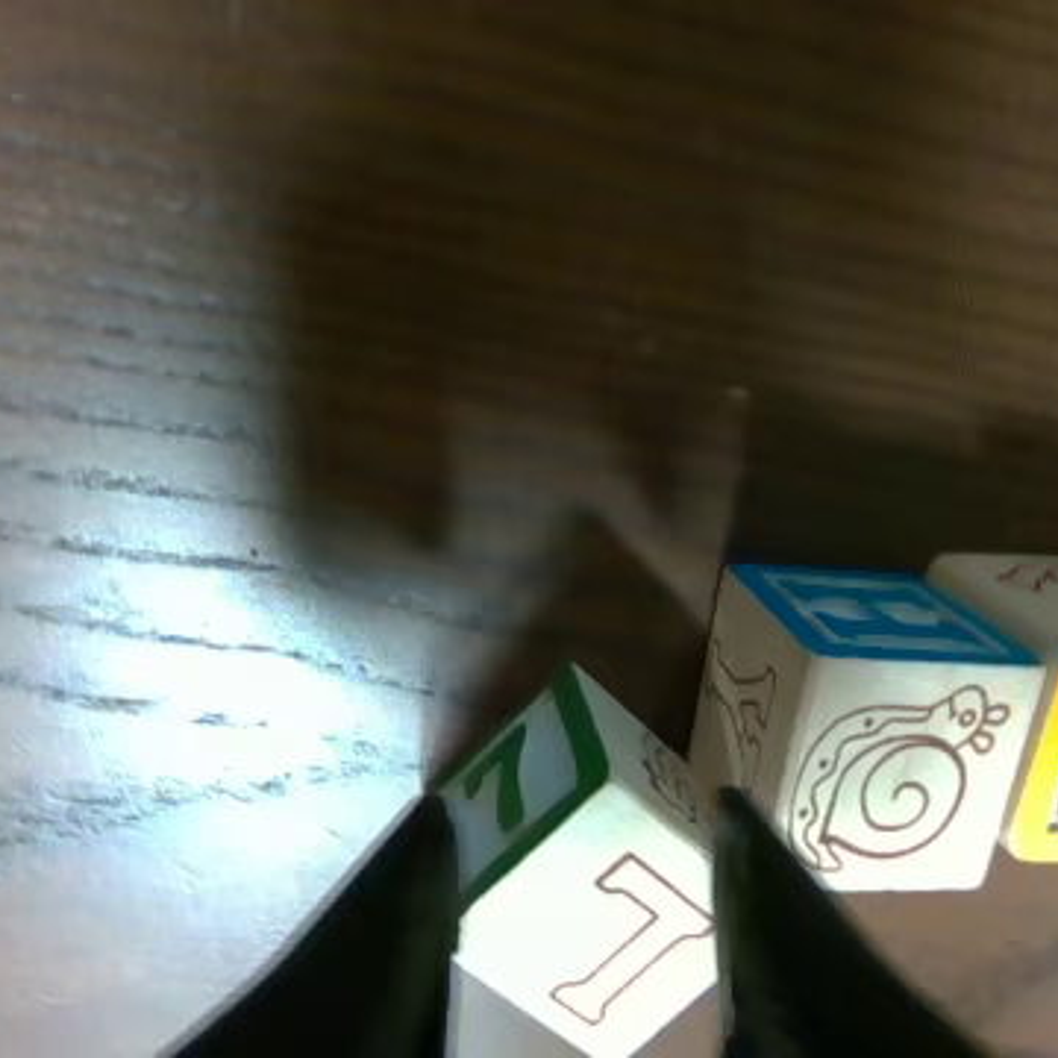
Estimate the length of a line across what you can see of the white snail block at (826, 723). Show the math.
Real size: about 3.9 cm
Endpoints: (701, 702), (1017, 757)
Size in pixels = sqrt((1017 - 701)^2 + (757 - 702)^2) = 321 px
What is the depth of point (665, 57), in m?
0.109
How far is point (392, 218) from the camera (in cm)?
11.0
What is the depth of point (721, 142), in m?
0.113
